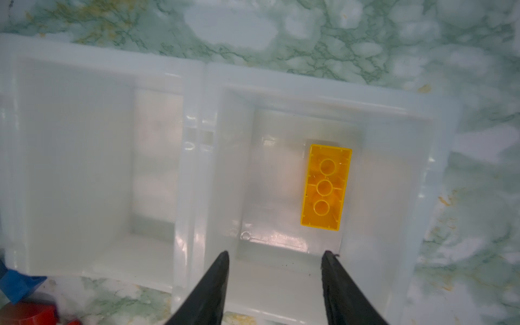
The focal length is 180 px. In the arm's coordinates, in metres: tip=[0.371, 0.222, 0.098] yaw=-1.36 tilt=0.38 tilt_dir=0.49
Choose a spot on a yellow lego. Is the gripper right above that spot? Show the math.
Yellow lego: pixel (329, 159)
Spot straight below the gripper: (281, 205)
Offset right in the picture ≈ 0.039 m
Offset up in the picture ≈ 0.044 m
Picture right, in the arm's axes = (cos(yaw), sin(yaw)) = (cos(-1.36), sin(-1.36)) = (0.209, -0.978)
Picture up, in the arm's axes = (-sin(yaw), cos(yaw)) = (0.978, 0.209)
Move = offset right × picture right + offset up × picture up = 0.039 × (0.209, -0.978) + 0.044 × (0.978, 0.209) = (0.051, -0.029) m
New position = tip + move = (0.371, 0.222) + (0.051, -0.029) = (0.422, 0.193) m
Distance to move = √(0.051² + (-0.029)²) = 0.059 m
Lined up (within 0.02 m)? 0.059 ≥ 0.02, so no
